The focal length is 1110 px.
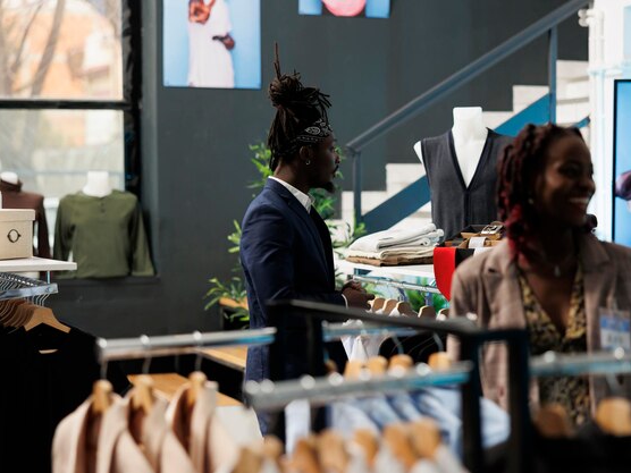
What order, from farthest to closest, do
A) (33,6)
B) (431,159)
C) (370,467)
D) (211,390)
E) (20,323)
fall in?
1. (33,6)
2. (431,159)
3. (20,323)
4. (211,390)
5. (370,467)

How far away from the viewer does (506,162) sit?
2.21m

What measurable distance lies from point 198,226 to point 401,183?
4.87 ft

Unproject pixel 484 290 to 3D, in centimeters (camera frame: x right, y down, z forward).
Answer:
(34, 11, 221)

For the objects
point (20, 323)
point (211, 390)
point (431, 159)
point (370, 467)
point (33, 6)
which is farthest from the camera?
point (33, 6)

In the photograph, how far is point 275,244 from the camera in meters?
3.03

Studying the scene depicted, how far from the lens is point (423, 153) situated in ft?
17.3

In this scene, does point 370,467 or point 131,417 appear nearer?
point 370,467

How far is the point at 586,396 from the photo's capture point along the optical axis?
213 cm

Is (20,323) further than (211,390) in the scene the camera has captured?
Yes

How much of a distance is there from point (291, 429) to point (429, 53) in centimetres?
630

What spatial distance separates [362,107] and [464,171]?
3.05m

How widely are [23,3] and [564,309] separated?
19.9 feet

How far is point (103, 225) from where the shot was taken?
738 cm

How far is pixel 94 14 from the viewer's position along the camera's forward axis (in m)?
7.63

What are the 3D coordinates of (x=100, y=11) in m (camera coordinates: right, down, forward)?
(-1.49, -1.55, 7.63)

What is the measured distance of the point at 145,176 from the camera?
7763 mm

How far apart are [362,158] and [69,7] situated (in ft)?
7.61

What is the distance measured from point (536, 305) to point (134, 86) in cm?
597

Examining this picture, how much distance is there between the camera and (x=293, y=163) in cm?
326

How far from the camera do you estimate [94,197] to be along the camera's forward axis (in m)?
7.40

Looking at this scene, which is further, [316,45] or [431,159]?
[316,45]

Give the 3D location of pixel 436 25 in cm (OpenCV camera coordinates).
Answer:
(90, -156, 819)
